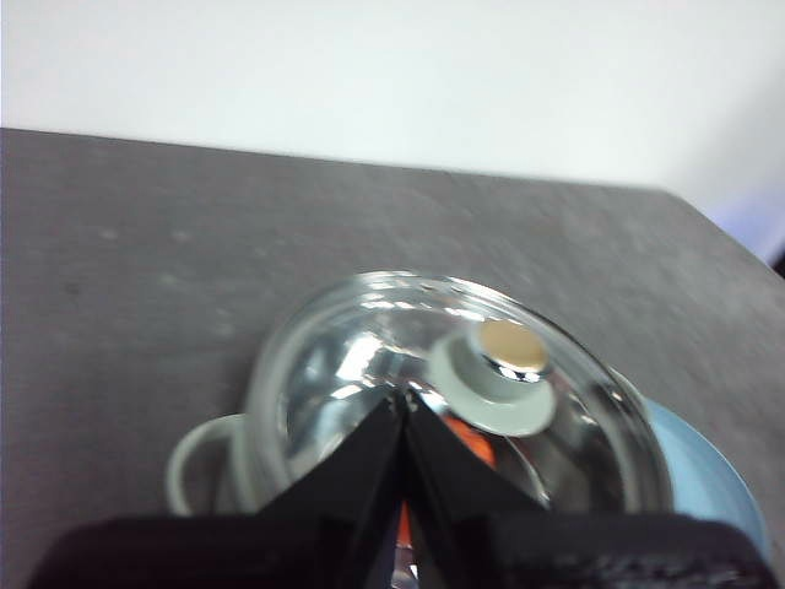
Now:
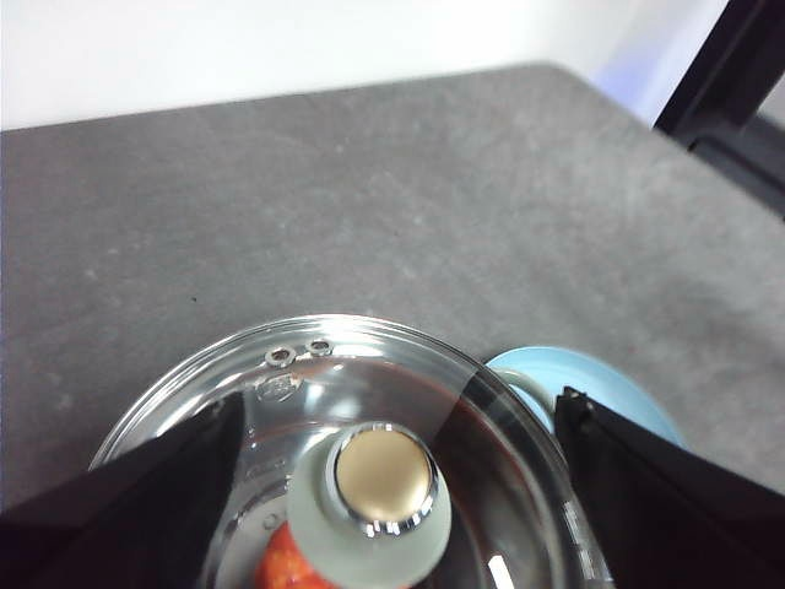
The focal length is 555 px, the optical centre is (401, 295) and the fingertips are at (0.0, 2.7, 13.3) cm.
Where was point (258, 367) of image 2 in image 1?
[410, 294]
